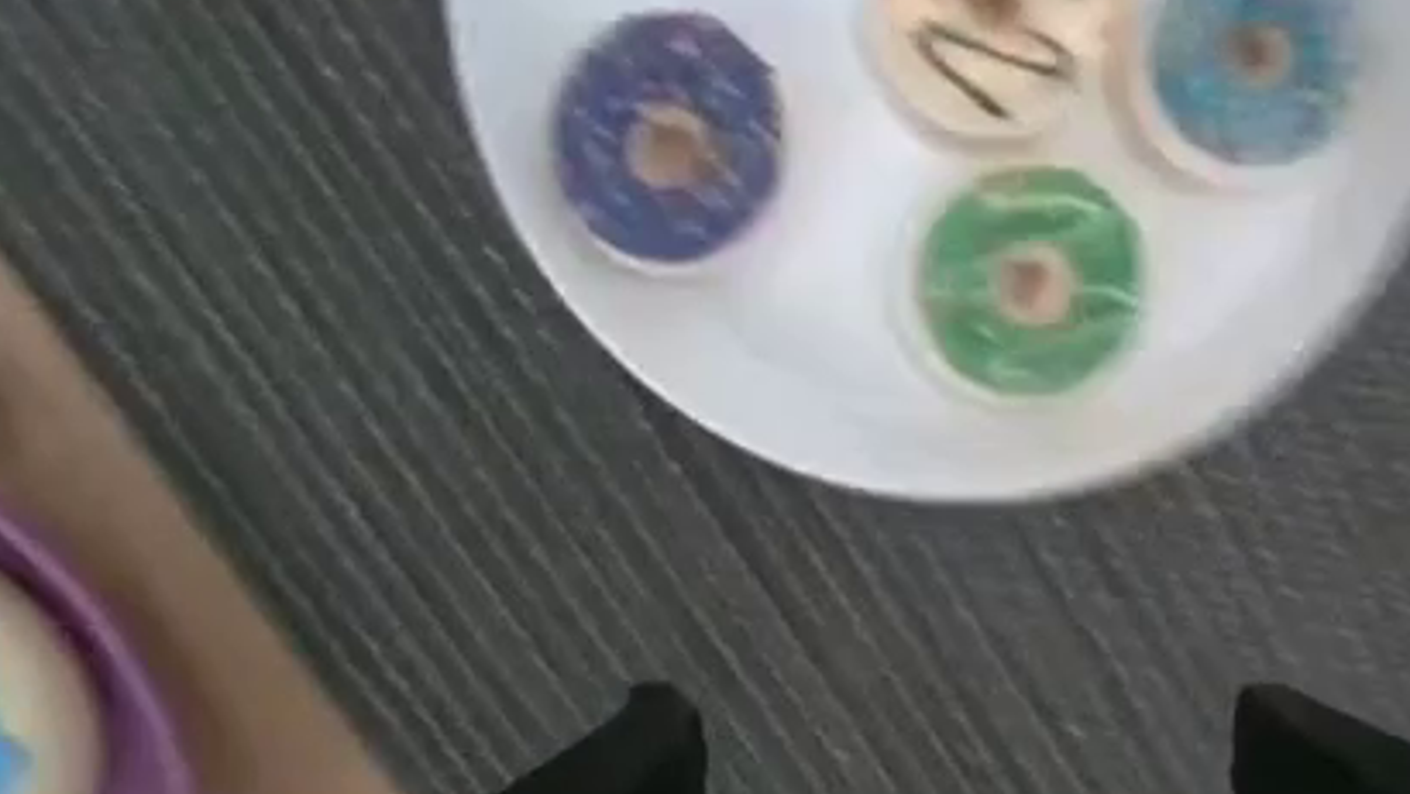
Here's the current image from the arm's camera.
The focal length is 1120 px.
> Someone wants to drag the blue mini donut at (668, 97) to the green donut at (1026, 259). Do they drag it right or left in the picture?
Right.
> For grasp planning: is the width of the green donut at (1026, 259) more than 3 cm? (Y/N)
Y.
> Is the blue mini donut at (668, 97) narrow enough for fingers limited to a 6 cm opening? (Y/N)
Y.
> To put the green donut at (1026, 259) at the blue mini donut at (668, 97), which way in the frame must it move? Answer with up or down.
Up.
